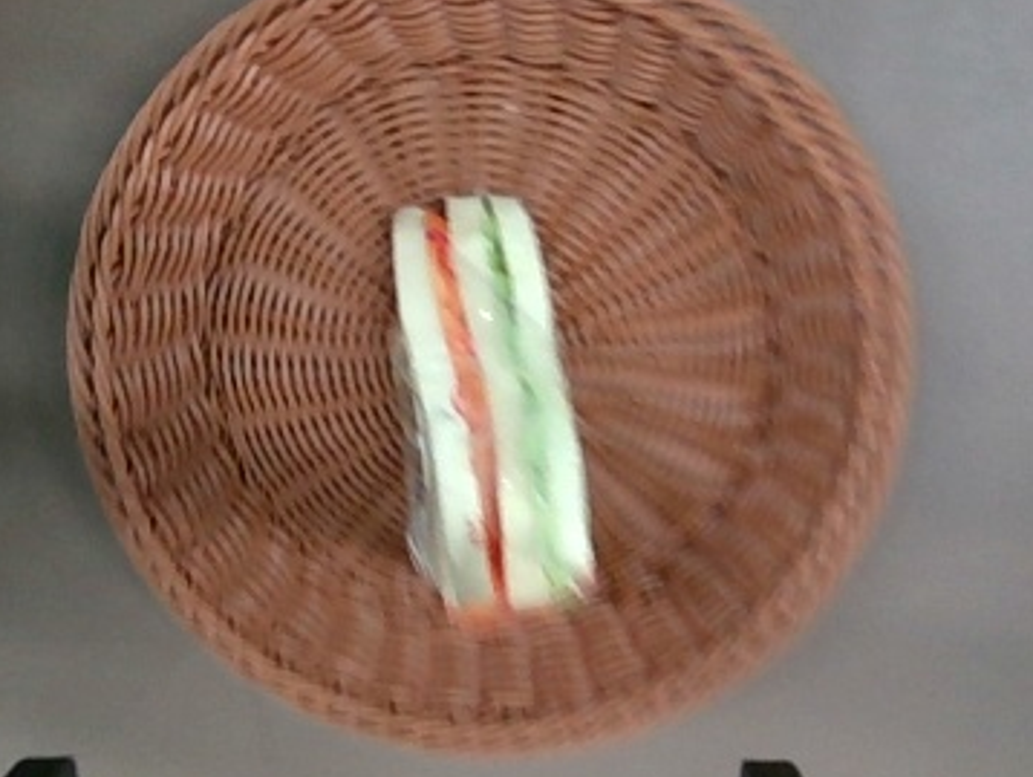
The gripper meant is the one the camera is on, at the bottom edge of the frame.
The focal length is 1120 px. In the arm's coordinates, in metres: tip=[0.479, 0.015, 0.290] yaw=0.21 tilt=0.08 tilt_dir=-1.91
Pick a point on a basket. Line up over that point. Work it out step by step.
Basket: at (725, 229)
Where the gripper would land: (483, 440)
Offset right in the picture ≈ 0.087 m
Offset up in the picture ≈ 0.060 m
Picture right, in the arm's axes = (cos(yaw), sin(yaw)) = (cos(0.21), sin(0.21)) = (0.978, 0.208)
Picture up, in the arm's axes = (-sin(yaw), cos(yaw)) = (-0.208, 0.978)
Move = offset right × picture right + offset up × picture up = 0.087 × (0.978, 0.208) + 0.060 × (-0.208, 0.978) = (0.073, 0.077) m
New position = tip + move = (0.479, 0.015) + (0.073, 0.077) = (0.552, 0.092) m
Length of the move = √(0.073² + 0.077²) = 0.106 m
Lined up already (within 0.02 m)? 0.106 ≥ 0.02, so no
